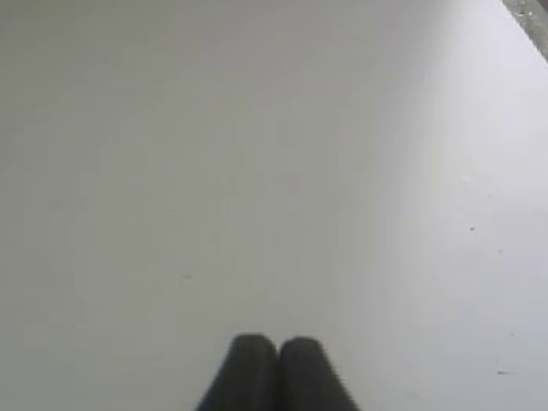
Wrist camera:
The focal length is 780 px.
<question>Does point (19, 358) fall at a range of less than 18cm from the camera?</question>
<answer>no</answer>
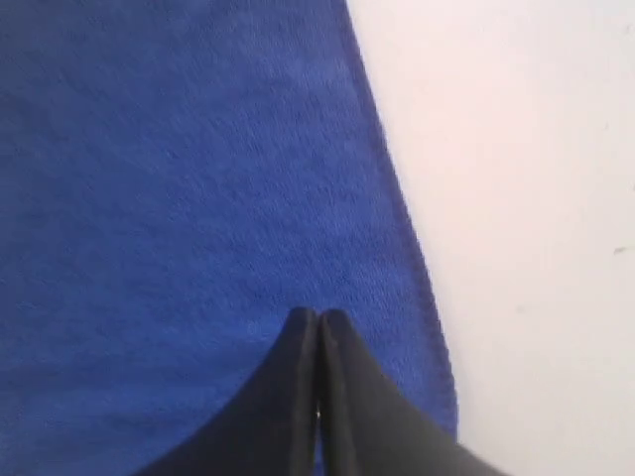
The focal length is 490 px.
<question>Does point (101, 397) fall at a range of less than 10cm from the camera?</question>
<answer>no</answer>
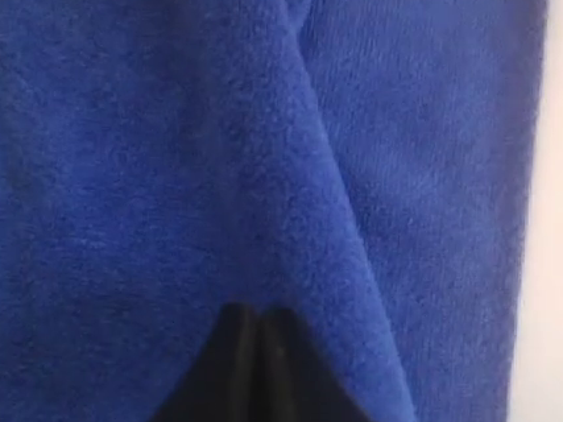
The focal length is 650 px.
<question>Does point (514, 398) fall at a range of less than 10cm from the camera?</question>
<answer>no</answer>
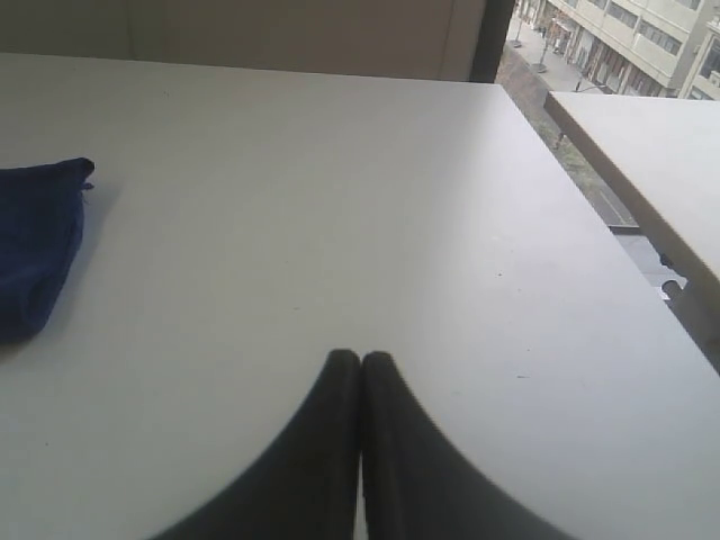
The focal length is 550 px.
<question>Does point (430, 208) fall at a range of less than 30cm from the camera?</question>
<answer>no</answer>
